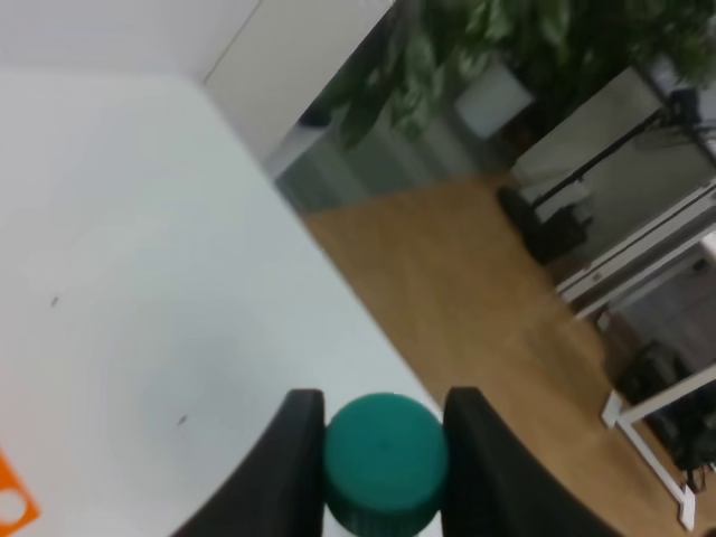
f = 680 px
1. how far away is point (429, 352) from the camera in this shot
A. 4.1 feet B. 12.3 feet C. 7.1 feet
C. 7.1 feet
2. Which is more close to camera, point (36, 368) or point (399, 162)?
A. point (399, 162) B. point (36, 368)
B. point (36, 368)
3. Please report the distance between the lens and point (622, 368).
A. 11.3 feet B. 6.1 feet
A. 11.3 feet
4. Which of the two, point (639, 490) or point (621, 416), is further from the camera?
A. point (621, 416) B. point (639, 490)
A. point (621, 416)
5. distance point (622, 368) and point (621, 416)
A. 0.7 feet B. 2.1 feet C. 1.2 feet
C. 1.2 feet
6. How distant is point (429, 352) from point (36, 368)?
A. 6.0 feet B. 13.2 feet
A. 6.0 feet
